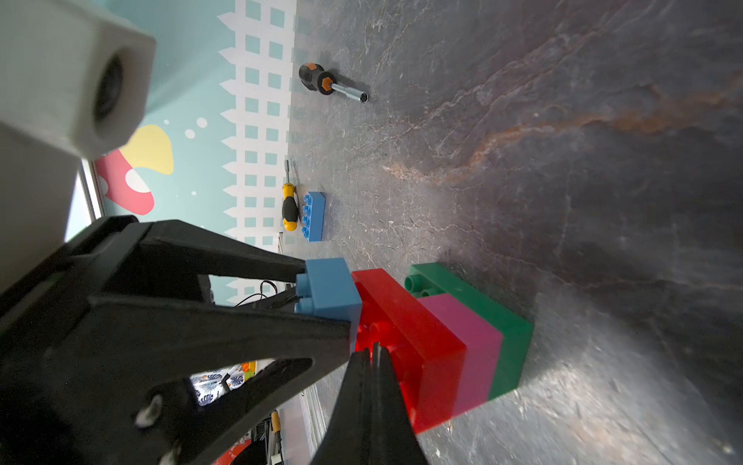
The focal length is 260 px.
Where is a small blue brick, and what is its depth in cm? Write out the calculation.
Location: (326, 288)
Opposite edges: (298, 302), (361, 305)
Size in pixels = √((361 - 298)² + (305 - 302)²) = 63 px
Real size ≈ 2.5 cm
Depth = focal length · real size / size in pixels = 260 · 2.5 / 63 = 10.3 cm
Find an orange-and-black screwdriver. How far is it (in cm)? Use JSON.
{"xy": [318, 80], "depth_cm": 32.3}
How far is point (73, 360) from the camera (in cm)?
6.4
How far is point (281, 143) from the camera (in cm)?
71.0
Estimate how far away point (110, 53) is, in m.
0.061
